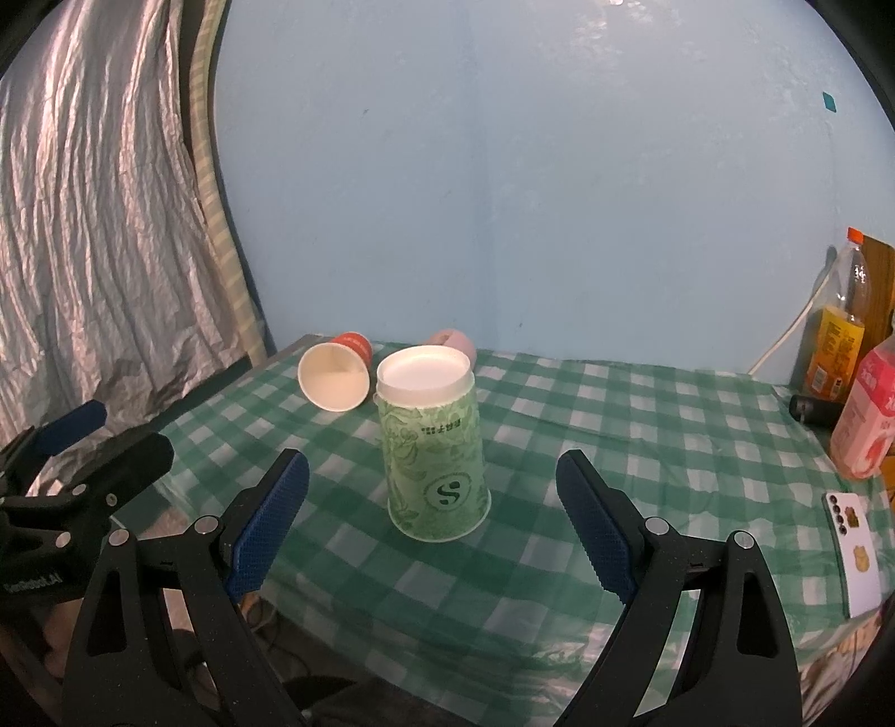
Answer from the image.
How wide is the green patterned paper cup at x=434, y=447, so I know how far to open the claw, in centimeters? The green patterned paper cup at x=434, y=447: about 6.5 centimeters.
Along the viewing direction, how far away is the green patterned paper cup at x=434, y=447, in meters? The green patterned paper cup at x=434, y=447 sits about 0.205 meters away.
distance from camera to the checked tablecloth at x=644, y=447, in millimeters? That's 300 millimeters.
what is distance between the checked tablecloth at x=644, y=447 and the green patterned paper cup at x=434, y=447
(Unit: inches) Just about 9.4 inches.
